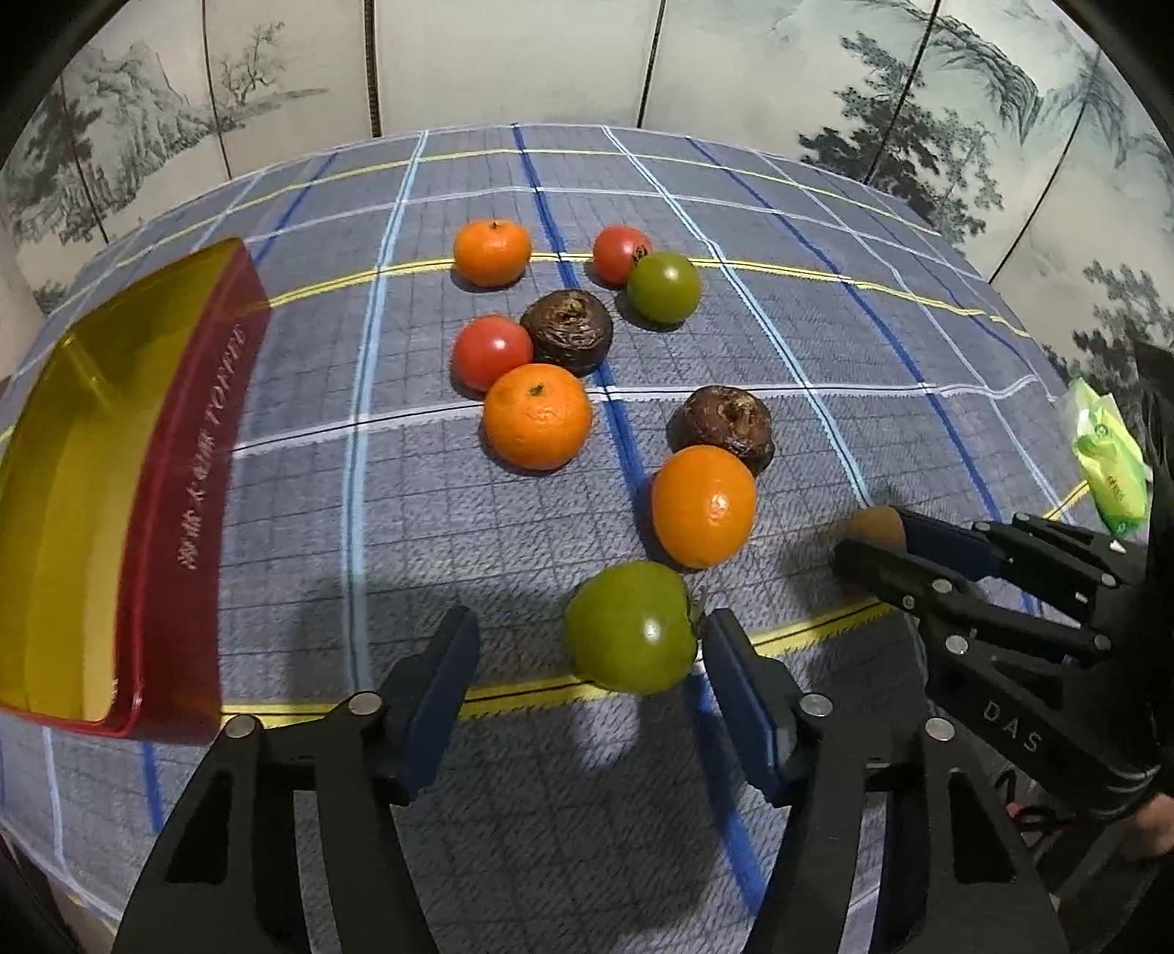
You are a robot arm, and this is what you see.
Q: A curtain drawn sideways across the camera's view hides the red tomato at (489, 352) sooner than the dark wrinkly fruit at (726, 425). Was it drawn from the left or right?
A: Left.
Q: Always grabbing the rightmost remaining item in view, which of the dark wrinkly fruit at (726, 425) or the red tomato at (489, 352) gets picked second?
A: The red tomato.
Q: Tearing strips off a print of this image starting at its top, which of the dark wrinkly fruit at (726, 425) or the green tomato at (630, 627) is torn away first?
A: The dark wrinkly fruit.
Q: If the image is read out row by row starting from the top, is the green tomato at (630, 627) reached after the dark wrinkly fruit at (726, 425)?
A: Yes.
